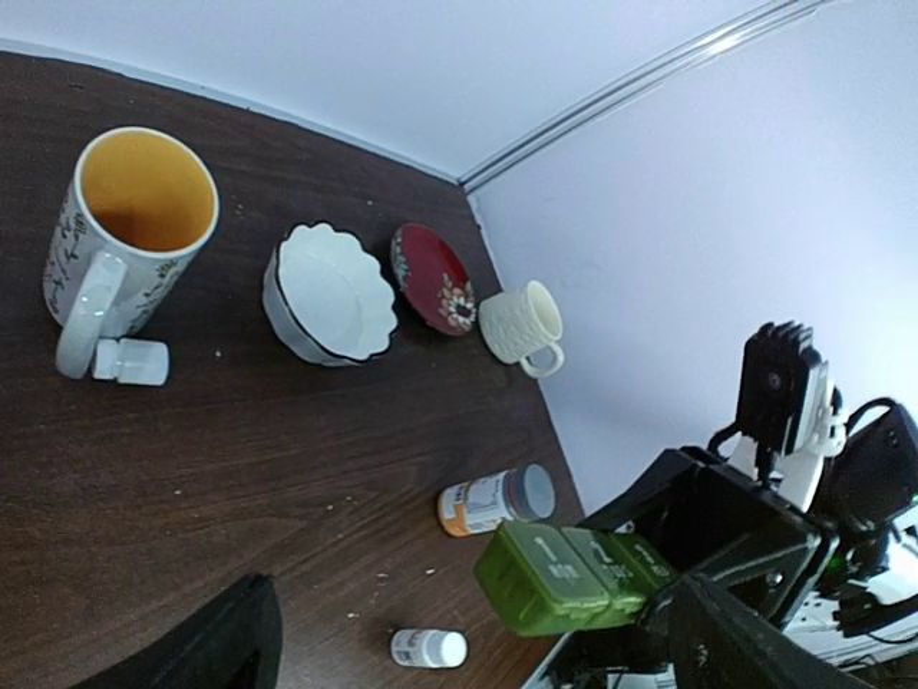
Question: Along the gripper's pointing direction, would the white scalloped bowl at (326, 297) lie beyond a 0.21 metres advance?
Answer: Yes.

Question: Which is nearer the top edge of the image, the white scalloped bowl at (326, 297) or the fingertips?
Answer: The white scalloped bowl at (326, 297).

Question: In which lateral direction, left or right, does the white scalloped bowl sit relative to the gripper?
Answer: Left.

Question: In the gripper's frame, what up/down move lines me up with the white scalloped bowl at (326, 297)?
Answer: 0.044 metres down.

